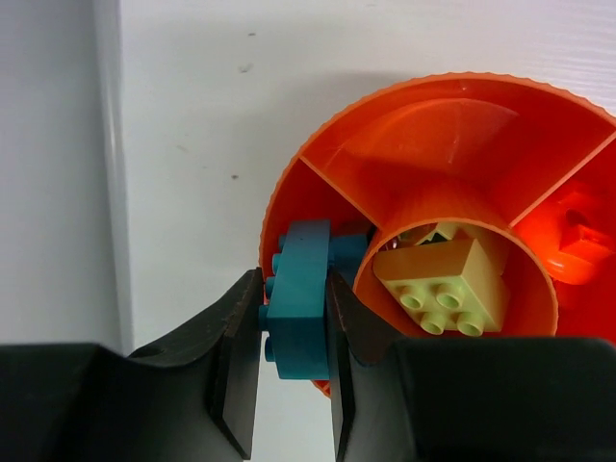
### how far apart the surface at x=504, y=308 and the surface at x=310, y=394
0.181 metres

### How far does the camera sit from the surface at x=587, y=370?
0.032 metres

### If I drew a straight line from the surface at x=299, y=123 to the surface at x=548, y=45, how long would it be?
0.137 metres

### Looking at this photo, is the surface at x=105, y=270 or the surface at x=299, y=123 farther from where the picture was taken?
the surface at x=105, y=270

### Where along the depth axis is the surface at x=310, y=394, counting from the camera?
0.284 metres

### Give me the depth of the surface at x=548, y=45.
0.187 metres

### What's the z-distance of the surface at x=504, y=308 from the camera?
0.149 metres

